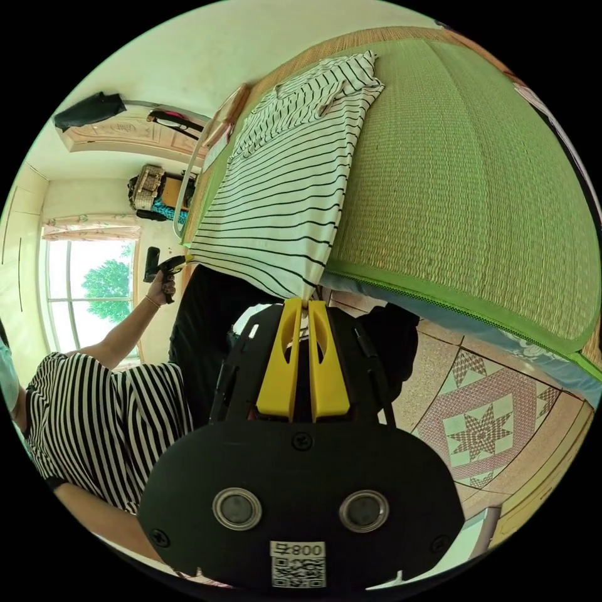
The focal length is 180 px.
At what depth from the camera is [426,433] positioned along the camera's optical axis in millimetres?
498

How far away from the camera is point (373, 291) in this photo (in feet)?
0.629

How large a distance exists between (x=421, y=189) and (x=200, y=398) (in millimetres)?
470

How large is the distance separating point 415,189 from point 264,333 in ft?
0.666

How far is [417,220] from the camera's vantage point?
0.142 meters

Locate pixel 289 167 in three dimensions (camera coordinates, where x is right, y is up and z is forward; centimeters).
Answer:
(-2.5, 25.1, 26.3)

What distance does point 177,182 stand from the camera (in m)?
1.563

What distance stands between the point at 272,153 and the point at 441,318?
0.447 metres

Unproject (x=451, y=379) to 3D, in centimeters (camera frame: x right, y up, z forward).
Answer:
(54.4, -27.3, 46.5)

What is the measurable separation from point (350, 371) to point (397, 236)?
0.499 feet

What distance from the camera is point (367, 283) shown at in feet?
0.593

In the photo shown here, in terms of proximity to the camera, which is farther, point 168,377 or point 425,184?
point 168,377

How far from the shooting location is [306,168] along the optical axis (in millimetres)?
235

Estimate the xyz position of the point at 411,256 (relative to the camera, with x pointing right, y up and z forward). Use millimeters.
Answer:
(106, 47, 148)

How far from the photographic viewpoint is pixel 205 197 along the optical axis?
0.620m

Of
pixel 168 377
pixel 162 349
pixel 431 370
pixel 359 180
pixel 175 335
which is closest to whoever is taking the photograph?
pixel 359 180

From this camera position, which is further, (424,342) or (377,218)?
(424,342)

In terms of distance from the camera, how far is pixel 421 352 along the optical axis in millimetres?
562

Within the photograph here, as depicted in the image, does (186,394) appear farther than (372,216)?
Yes

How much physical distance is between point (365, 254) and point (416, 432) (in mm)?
809

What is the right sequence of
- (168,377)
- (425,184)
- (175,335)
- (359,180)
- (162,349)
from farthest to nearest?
(162,349) > (175,335) > (168,377) > (359,180) > (425,184)

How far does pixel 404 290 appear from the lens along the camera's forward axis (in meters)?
0.155

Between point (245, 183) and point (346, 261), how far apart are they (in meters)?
0.360
